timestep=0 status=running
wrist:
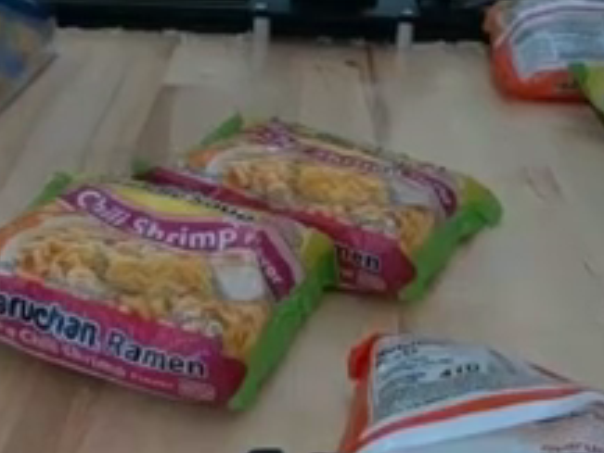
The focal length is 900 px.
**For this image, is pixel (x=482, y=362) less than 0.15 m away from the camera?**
nope

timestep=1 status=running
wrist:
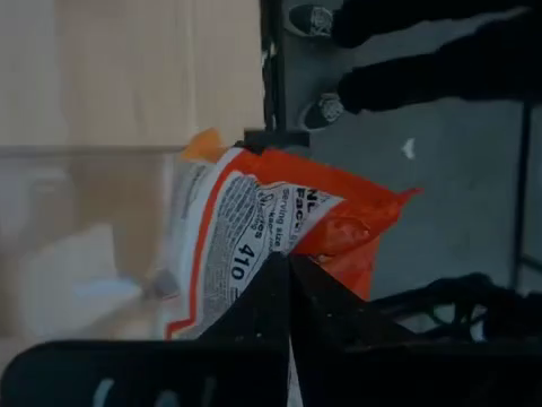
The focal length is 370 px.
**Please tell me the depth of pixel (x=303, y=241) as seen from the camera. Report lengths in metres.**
0.111

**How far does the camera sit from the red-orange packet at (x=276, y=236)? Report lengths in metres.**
0.113

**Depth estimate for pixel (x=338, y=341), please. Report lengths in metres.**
0.059

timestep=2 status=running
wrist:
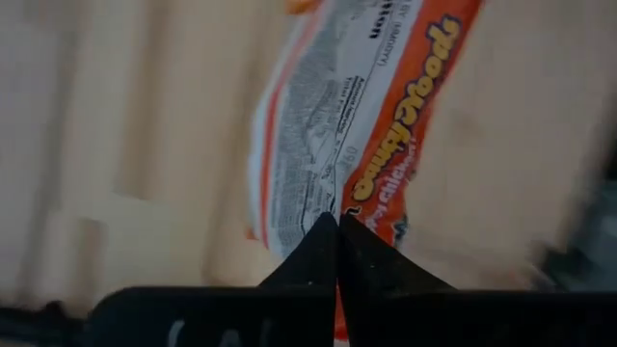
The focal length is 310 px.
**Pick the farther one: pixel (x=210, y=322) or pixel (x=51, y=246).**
pixel (x=51, y=246)

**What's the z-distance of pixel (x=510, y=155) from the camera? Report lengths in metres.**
0.281

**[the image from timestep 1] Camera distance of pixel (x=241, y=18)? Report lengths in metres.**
0.300

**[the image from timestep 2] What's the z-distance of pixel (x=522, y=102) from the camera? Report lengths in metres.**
0.272

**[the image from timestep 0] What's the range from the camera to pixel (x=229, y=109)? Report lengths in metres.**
0.584

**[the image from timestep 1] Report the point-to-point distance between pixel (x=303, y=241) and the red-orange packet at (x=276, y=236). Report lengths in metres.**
0.009

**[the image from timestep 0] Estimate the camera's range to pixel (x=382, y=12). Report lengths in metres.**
0.730

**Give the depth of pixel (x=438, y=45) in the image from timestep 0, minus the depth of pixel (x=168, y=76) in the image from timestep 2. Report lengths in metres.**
0.472

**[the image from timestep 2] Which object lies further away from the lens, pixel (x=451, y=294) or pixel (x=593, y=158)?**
pixel (x=593, y=158)

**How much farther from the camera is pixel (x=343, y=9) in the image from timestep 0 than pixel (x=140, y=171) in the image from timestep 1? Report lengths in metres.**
0.459

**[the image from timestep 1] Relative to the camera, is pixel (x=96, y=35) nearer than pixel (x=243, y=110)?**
yep

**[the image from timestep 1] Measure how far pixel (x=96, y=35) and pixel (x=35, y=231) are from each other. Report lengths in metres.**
0.144

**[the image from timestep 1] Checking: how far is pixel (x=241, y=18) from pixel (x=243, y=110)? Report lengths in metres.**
0.074

